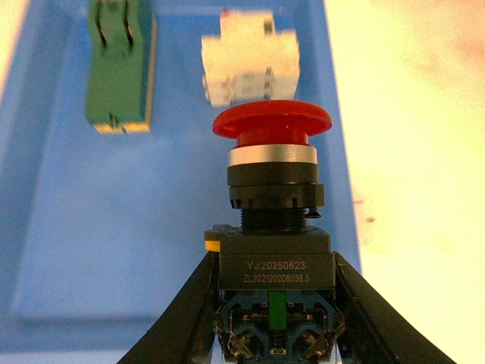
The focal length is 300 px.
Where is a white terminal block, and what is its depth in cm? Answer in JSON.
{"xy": [251, 62], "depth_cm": 23.1}
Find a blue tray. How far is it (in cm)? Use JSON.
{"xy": [107, 215], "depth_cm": 23.3}
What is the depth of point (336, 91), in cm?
23.5
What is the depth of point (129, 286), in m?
0.22
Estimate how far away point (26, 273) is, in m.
0.22
